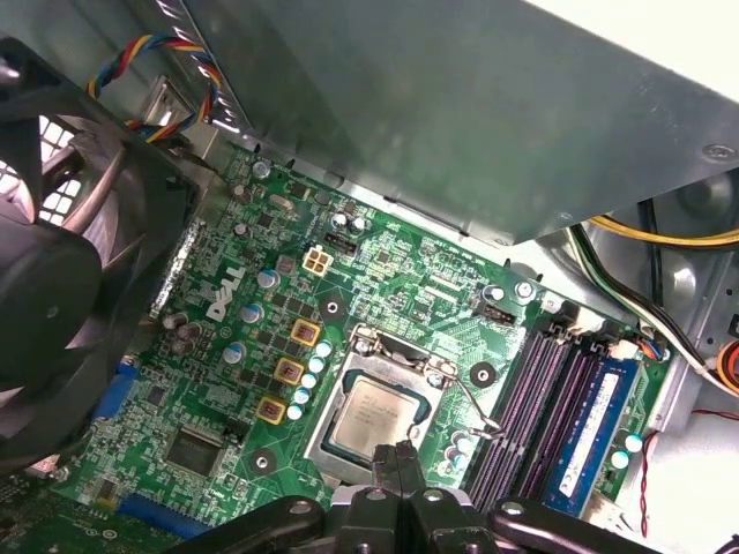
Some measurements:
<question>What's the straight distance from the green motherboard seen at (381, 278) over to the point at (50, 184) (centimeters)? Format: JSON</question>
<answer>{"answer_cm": 12.9}</answer>
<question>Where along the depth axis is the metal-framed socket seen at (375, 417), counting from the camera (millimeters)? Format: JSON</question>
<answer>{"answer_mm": 200}</answer>
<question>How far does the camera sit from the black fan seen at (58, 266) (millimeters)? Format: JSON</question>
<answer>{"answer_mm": 104}</answer>
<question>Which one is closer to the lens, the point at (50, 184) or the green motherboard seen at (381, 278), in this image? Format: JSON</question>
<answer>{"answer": "point at (50, 184)"}</answer>
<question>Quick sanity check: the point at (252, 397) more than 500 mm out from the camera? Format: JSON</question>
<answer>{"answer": false}</answer>
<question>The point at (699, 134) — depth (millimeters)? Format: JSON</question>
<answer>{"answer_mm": 82}</answer>
